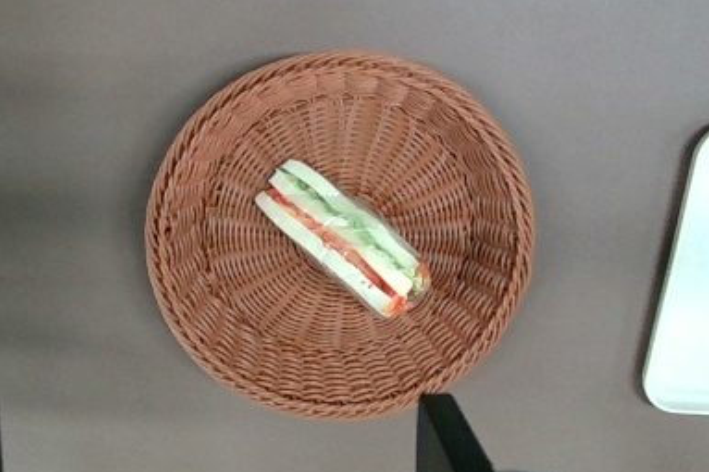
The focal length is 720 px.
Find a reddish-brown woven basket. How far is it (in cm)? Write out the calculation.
Position in the image: (391, 130)
Edges: (147, 235), (532, 235)
Span in the image = 532 - 147 = 385 px
Actual span ~ 29.0 cm
Depth = focal length * actual span / span in the image = 720 * 29.0 / 385 = 54.2 cm
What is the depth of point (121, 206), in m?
0.587
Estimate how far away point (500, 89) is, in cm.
56.8
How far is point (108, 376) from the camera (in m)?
0.626
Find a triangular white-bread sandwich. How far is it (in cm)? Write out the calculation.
Position in the image: (337, 232)
Edges: (322, 263), (368, 210)
Span in the image = sqrt((368 - 322)**2 + (263 - 210)**2) = 70 px
Actual span ~ 4.9 cm
Depth = focal length * actual span / span in the image = 720 * 4.9 / 70 = 50.4 cm
